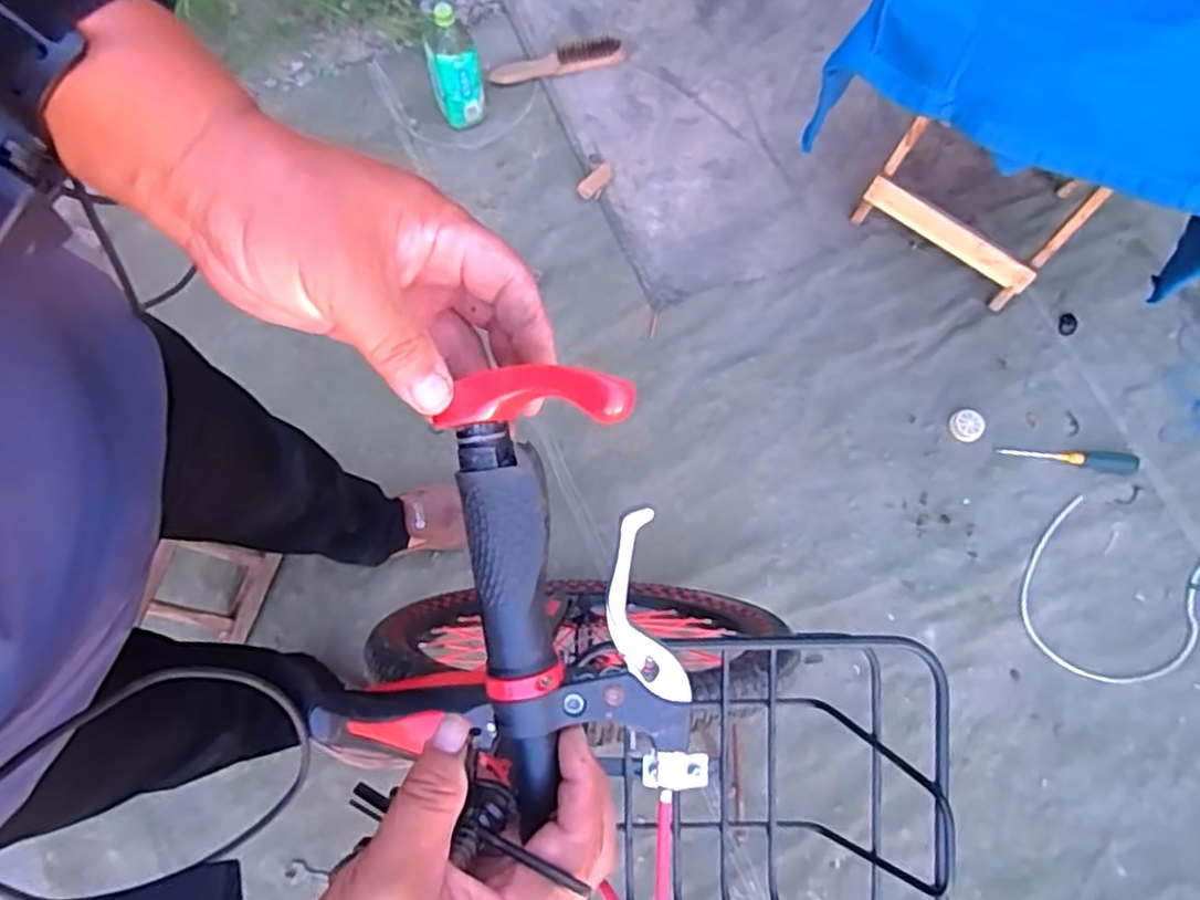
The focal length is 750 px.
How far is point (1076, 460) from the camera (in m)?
1.166
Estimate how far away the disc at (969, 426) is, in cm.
120.3
